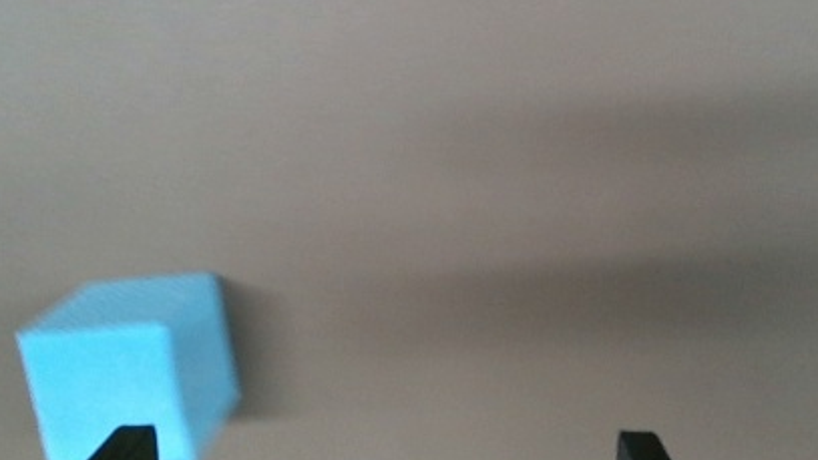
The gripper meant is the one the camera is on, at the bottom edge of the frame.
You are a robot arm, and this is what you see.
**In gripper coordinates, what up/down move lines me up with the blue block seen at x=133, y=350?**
Down 27 millimetres.

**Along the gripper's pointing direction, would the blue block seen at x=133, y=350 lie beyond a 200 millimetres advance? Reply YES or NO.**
NO.

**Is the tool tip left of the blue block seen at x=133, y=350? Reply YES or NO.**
NO.

